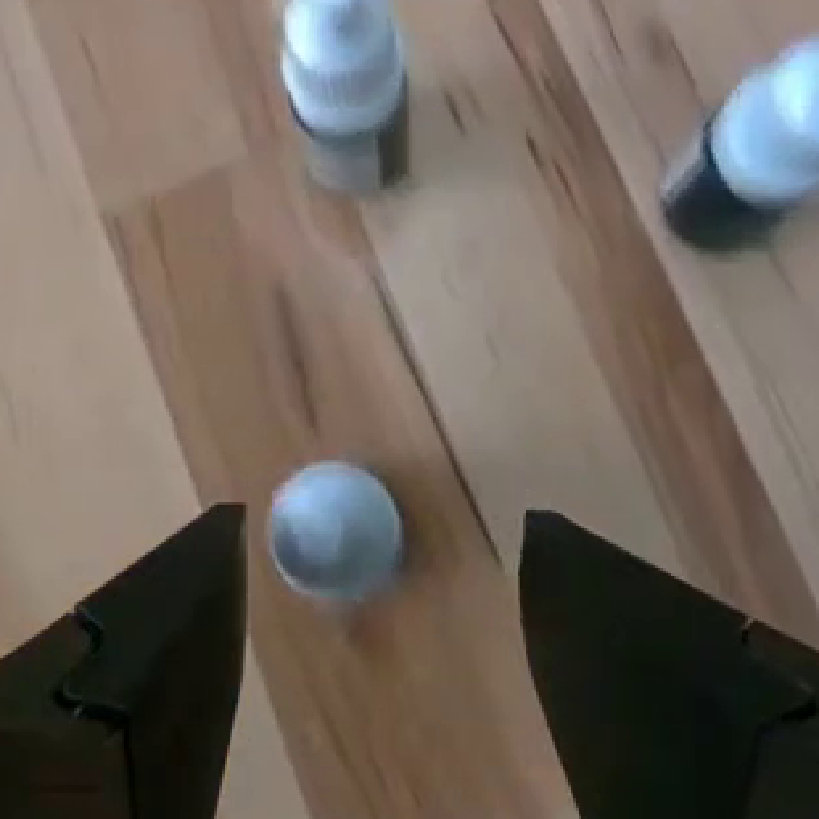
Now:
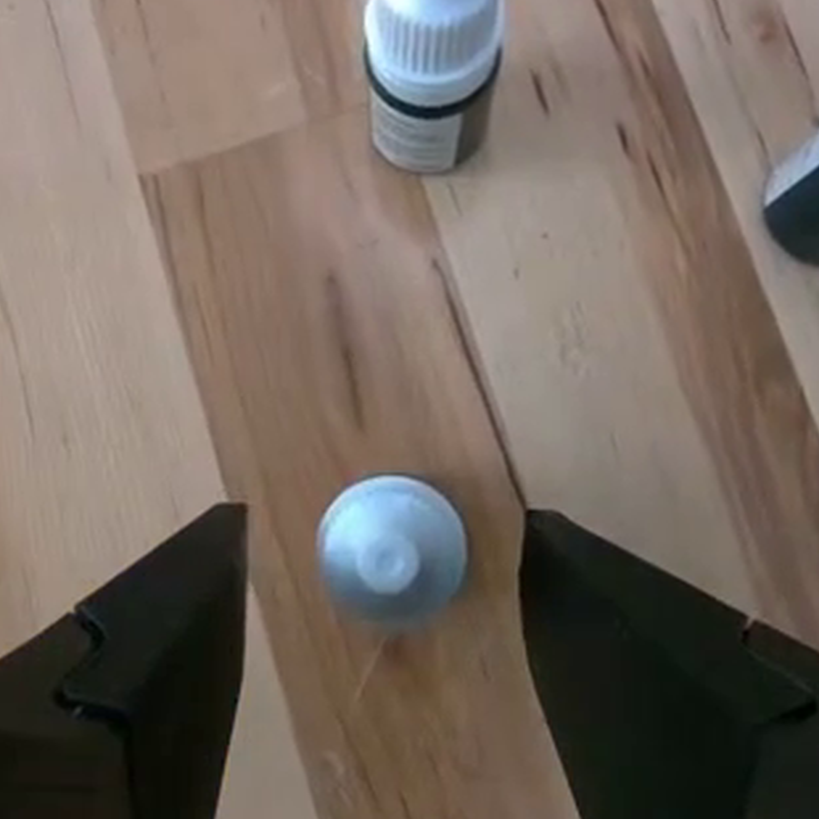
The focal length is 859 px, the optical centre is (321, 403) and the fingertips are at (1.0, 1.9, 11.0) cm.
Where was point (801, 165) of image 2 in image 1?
[683, 167]
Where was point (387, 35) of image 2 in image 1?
[300, 80]
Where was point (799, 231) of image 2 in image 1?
[690, 224]
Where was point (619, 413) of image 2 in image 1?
[546, 400]
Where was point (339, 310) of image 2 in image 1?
[289, 323]
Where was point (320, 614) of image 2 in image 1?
[287, 593]
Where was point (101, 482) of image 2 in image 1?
[85, 491]
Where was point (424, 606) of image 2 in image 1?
[371, 579]
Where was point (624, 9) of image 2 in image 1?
[526, 35]
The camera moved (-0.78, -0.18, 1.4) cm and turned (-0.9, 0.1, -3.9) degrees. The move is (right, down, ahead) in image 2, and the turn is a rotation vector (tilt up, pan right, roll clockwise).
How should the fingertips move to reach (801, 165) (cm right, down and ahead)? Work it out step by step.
In image 1: (683, 167)
Lens distortion: small
Corrected for the turn = (683, 167) rotated by (0.9, -0.1, 3.9) degrees = (698, 178)
Parallax in x = 698 - 801 = -103 px
Pixels from centre = 698 - 321 = 377 px
Depth = (focal length * move right - pixels from centre * move ahead) / parallax = (859 * (-0.78) - 377 * 1.4) / (-103) = (-670.02 - 527.8) / (-103) = -1197.82 / (-103) = 11.6 cm
Right of the camera = (x - centre x) * depth / focal length = (801 - 321) * 11.6 / 859 = 6.5 cm
Down from the camera = (y - centre y) * depth / focal length = (165 - 403) * 11.6 / 859 = -3.2 cm
From the fingertips = (right, down, depth) - fingertips = (6.5, -3.2, 11.6) - (1.0, 1.9, 11.0) = (5.5, -5.1, 0.6) cm
If I closed now, would that point be between the fingertips? no
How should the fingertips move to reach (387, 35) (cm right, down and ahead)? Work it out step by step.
In image 1: (300, 80)
Lens distortion: small
Corrected for the turn = (300, 80) rotated by (0.9, -0.1, 3.9) degrees = (321, 64)
Parallax in x = 321 - 387 = -66 px
Pixels from centre = 321 - 321 = 0 px
Depth = (focal length * move right - pixels from centre * move ahead) / parallax = (859 * (-0.78) - 0 * 1.4) / (-66) = (-670.02 - 0) / (-66) = -670.02 / (-66) = 10.2 cm
Right of the camera = (x - centre x) * depth / focal length = (387 - 321) * 10.2 / 859 = 0.8 cm
Down from the camera = (y - centre y) * depth / focal length = (35 - 403) * 10.2 / 859 = -4.4 cm
From the fingertips = (right, down, depth) - fingertips = (0.8, -4.4, 10.2) - (1.0, 1.9, 11.0) = (-0.2, -6.3, -0.8) cm
If I closed now, would that point be between the fingertips? no
